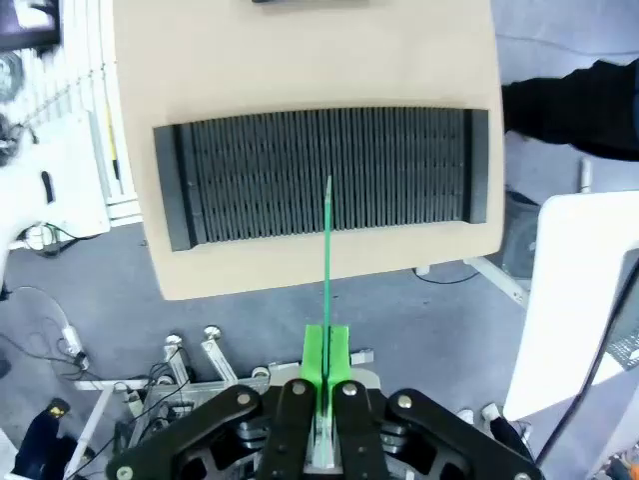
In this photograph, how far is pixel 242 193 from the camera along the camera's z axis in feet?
1.62

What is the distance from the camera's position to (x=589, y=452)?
2.62 metres

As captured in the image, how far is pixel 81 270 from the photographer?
1.41 m

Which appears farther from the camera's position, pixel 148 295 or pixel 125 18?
pixel 148 295

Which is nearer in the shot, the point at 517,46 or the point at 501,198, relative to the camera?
the point at 501,198

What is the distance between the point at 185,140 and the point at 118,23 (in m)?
0.23

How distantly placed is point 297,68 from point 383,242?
29.7 centimetres

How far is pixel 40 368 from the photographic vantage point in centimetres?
156.2

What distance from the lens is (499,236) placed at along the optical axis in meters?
0.59

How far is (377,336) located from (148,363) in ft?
3.79

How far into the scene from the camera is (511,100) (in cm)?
111.2

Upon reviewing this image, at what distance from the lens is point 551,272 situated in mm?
640

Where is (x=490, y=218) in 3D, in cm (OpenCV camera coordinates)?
(29.8, -5.4, 57.3)

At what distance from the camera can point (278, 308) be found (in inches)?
61.90

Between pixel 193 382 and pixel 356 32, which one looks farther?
pixel 193 382

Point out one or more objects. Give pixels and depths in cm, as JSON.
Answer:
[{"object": "rack", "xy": [250, 180], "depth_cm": 48.7}]

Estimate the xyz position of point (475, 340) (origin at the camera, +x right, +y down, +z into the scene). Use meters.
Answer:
(0.844, 0.490, 1.765)

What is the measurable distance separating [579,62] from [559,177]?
0.64 m
